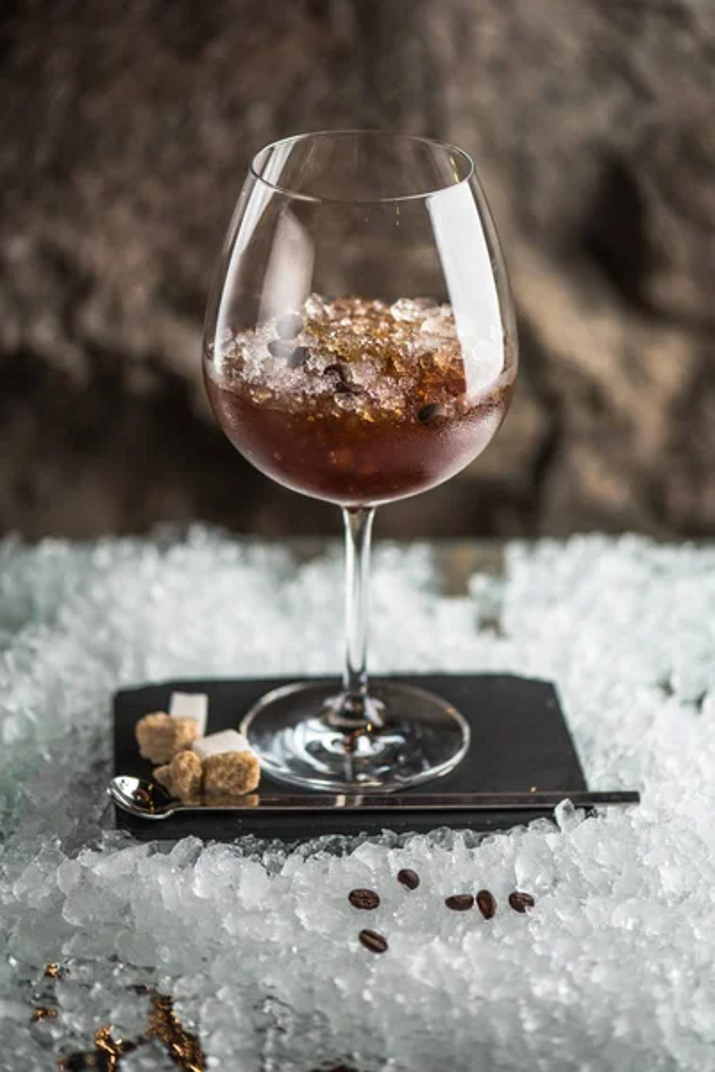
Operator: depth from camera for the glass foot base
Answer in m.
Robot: 0.784m
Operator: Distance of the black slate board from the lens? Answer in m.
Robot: 0.771m
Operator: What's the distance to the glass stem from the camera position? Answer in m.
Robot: 0.787m
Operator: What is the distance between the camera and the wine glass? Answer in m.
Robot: 0.715m
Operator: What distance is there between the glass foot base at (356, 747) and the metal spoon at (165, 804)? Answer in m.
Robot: 0.078m
